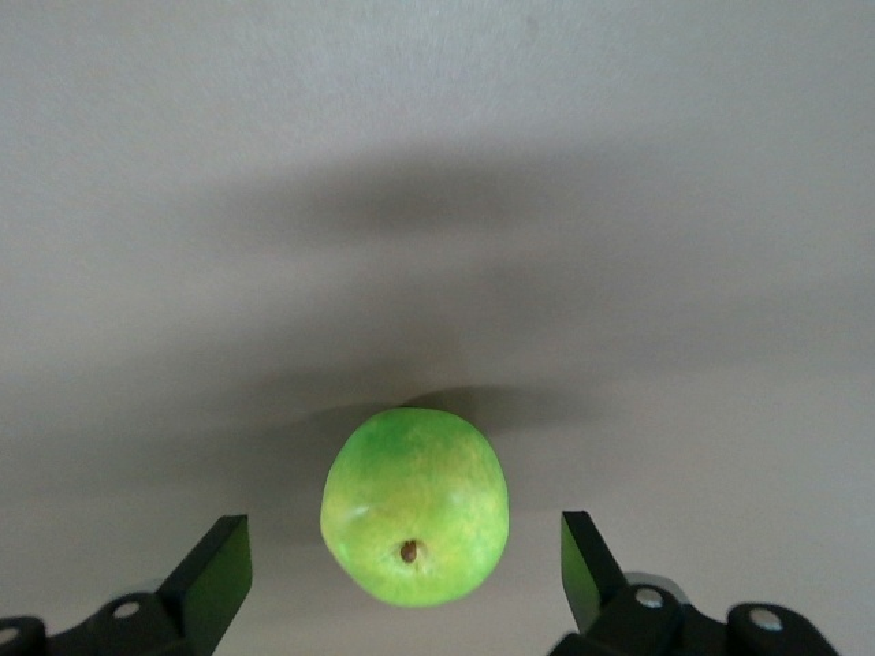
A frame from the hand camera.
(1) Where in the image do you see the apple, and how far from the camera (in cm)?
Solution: 414,504, 20.8 centimetres
